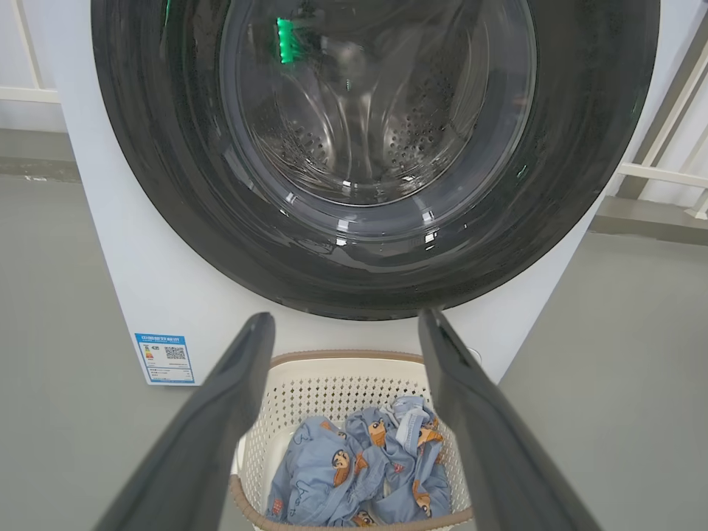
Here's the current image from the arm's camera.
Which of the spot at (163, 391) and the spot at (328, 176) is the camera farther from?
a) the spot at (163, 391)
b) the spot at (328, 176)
a
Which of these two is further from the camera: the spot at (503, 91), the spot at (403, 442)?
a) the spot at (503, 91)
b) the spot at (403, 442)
b
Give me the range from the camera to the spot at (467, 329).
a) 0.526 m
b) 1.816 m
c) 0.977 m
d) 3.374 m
a
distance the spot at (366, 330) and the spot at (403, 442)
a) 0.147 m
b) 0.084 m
a
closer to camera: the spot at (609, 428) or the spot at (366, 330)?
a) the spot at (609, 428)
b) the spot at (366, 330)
b
